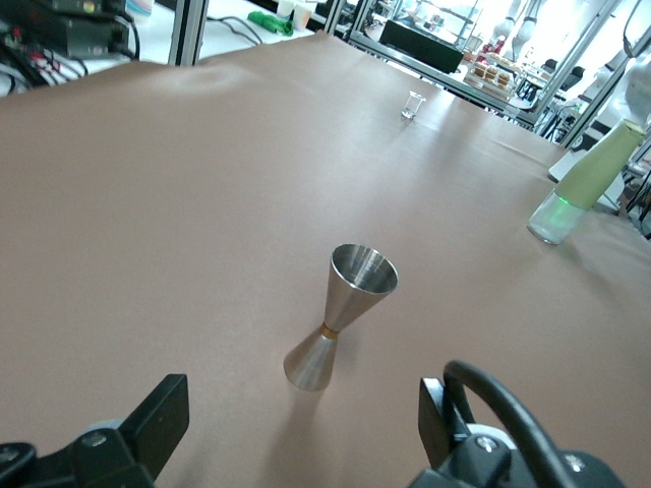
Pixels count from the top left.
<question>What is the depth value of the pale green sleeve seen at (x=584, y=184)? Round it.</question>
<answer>0.69 m.</answer>
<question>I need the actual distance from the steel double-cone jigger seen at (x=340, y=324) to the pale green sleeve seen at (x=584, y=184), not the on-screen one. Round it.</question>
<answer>0.62 m.</answer>
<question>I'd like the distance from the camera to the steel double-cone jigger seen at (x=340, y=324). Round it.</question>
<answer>0.28 m.</answer>
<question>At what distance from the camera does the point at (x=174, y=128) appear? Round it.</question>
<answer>0.56 m.</answer>
